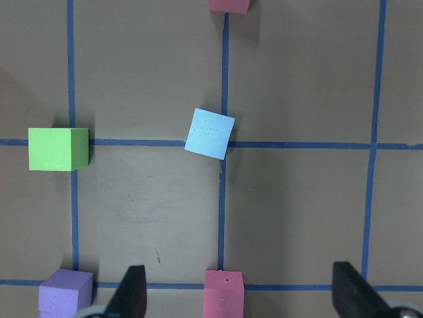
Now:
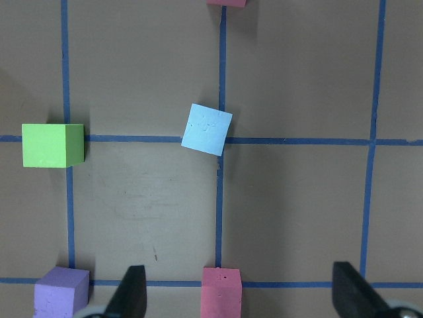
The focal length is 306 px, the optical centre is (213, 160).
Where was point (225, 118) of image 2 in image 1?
[227, 122]
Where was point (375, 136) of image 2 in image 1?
[375, 140]
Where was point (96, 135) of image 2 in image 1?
[101, 139]
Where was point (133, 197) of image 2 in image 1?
[136, 200]
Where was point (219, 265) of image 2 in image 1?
[222, 268]
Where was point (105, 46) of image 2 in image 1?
[110, 51]
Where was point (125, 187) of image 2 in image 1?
[129, 190]
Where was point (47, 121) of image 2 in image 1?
[52, 125]
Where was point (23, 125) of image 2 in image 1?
[29, 129]
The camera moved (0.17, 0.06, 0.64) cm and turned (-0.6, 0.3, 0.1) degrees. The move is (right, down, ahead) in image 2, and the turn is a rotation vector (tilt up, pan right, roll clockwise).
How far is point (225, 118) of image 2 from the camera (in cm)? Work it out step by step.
Match in image 1: (227, 122)
Lens distortion: small
With the camera's turn undone = (227, 122) rotated by (0.6, -0.3, -0.1) degrees = (225, 119)
Shift in y = 119 - 118 = 1 px, too small to triangulate
Estimated depth ≈ 41.8 cm
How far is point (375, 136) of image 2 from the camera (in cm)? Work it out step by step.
Match in image 1: (375, 140)
Lens distortion: small
With the camera's turn undone = (375, 140) rotated by (0.6, -0.3, -0.1) degrees = (373, 137)
Shift in x = 373 - 375 = -2 px, too small to triangulate
Estimated depth ≈ 48.2 cm
